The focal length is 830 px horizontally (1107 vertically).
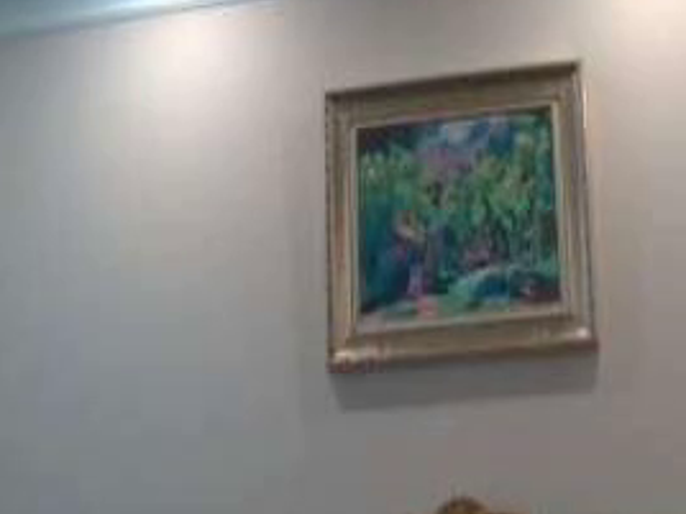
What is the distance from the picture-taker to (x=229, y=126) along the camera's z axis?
2.776m

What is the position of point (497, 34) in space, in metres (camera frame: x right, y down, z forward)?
(0.486, -0.519, 2.596)

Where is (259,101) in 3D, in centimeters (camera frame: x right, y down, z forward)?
(-25.6, -37.1, 276.6)

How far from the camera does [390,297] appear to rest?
8.224 feet

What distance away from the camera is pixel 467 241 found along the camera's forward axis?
247.6 cm

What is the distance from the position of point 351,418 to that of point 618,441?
776 mm

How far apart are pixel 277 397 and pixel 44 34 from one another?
131.3cm

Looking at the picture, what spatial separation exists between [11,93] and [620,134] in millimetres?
2039

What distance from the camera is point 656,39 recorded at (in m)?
2.459

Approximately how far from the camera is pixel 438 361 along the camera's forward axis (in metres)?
2.441

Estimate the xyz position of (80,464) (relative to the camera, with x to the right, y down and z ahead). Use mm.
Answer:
(-797, 483, 2652)

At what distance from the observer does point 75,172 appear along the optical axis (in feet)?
9.498

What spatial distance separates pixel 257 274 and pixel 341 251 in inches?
10.81

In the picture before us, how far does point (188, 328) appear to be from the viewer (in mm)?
2656

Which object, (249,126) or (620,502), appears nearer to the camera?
(620,502)

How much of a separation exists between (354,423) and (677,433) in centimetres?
93.1

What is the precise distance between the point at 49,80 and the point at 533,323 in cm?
175.5

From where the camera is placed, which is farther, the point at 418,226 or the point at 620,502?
the point at 418,226

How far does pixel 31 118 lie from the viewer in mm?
2992

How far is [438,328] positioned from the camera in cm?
245.3

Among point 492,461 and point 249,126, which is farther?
point 249,126
